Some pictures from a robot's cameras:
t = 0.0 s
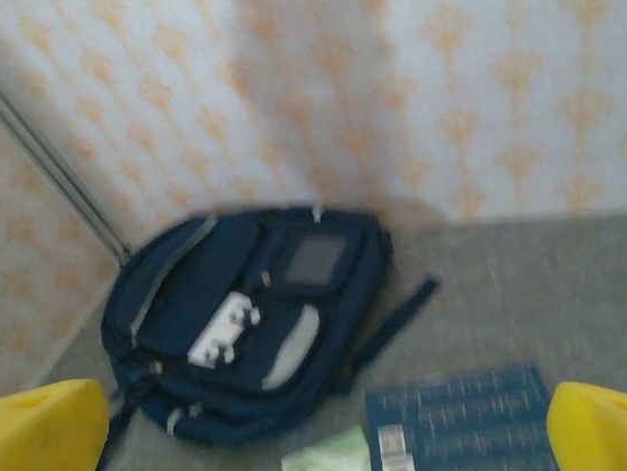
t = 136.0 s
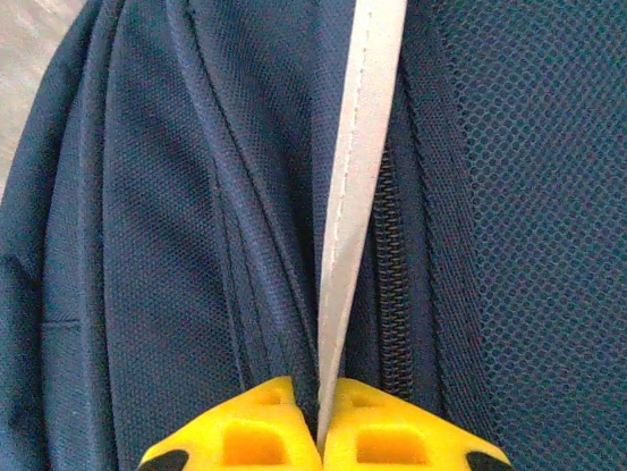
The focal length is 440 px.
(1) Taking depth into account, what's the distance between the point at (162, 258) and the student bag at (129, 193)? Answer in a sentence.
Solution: The estimated distance from the student bag at (129, 193) to the point at (162, 258) is 2.1 cm.
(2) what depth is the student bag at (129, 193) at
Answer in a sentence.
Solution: In this image, the depth of the student bag at (129, 193) is roughly 12.4 cm.
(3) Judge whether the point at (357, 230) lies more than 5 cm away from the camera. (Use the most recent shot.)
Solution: yes
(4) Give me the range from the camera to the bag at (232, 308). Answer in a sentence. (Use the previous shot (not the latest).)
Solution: The camera sees the bag at (232, 308) at a depth of 61.3 cm.
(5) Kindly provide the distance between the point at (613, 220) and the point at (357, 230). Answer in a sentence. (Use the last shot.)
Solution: The straight-line distance between the point at (613, 220) and the point at (357, 230) is 7.3 cm.
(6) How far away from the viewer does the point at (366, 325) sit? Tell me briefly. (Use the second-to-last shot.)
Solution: The point at (366, 325) sits 57.9 cm from the camera.
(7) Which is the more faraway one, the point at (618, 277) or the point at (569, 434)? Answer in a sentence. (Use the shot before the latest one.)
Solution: Comparing how far the point at (618, 277) and the point at (569, 434) are from the camera, the farther is the point at (618, 277).
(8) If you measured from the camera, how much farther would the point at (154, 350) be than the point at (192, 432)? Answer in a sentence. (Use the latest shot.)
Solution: The point at (154, 350) is farther from the camera than the point at (192, 432) by 4.8 cm.
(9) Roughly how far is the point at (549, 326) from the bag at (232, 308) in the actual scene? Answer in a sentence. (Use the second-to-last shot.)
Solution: The distance separating the point at (549, 326) and the bag at (232, 308) is roughly 39.7 cm.
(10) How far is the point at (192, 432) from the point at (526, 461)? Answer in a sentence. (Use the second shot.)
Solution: A straight line from the point at (192, 432) to the point at (526, 461) would be 8.1 cm long.
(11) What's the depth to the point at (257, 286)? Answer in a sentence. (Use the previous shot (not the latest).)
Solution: The z-distance from the camera to the point at (257, 286) is 62.0 cm.
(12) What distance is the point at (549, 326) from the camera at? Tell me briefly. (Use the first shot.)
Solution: The point at (549, 326) sits 49.5 cm from the camera.
